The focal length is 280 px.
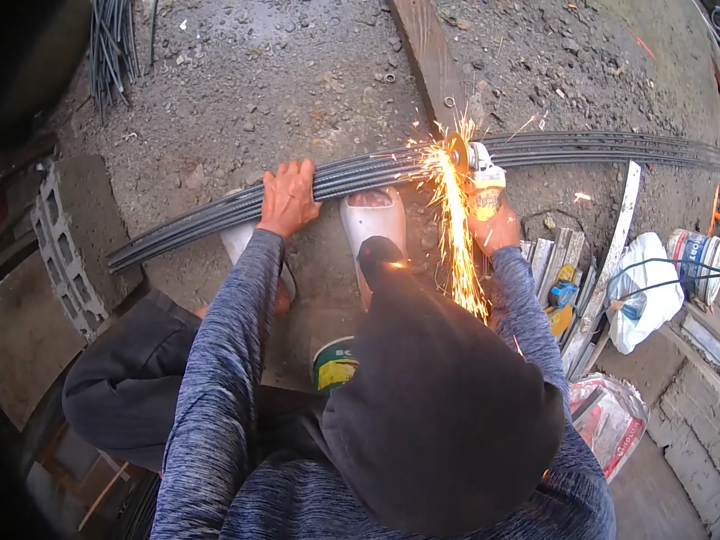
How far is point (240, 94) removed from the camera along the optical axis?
1.479 feet

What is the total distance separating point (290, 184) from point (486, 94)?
1.521 ft

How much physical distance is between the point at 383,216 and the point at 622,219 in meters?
0.667

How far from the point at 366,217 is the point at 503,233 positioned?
0.251 meters

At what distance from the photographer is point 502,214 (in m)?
0.431

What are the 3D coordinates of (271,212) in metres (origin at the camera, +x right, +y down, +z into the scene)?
(-0.150, -0.095, 0.440)

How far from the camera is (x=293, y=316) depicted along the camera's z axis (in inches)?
25.87

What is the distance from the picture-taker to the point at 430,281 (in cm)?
63.8

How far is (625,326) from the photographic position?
487 millimetres

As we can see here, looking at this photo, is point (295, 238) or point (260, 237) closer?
point (260, 237)

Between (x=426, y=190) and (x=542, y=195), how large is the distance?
0.331m

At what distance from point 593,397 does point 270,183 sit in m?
1.025

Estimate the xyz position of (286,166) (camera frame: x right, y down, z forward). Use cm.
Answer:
(-13.2, -18.0, 45.0)

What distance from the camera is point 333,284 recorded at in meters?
0.629

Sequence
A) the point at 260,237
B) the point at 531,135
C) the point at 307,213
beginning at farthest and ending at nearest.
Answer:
the point at 531,135 > the point at 307,213 > the point at 260,237

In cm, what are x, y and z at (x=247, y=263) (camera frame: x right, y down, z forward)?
(-16.1, -0.9, 37.0)

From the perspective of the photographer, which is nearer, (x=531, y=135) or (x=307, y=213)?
(x=307, y=213)

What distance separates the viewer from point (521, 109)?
487 mm

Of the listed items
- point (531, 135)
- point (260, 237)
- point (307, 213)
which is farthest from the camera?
point (531, 135)

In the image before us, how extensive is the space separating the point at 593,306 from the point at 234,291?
859 millimetres

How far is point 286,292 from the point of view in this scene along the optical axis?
0.581 meters

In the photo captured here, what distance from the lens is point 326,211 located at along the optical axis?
56.2 cm
